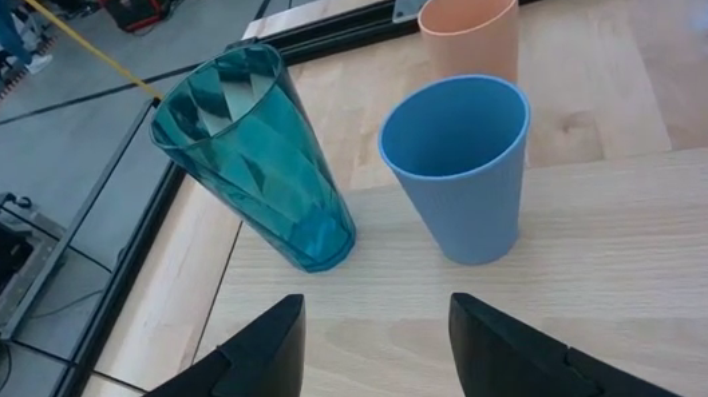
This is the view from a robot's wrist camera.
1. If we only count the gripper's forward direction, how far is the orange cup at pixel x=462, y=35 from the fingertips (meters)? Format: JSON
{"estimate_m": 0.260}
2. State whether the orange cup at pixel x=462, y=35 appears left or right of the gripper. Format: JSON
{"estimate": "right"}
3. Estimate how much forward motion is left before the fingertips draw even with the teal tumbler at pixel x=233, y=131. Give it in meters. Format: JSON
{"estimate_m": 0.135}
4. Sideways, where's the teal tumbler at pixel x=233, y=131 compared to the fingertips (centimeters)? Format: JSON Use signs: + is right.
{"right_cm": -6.6}
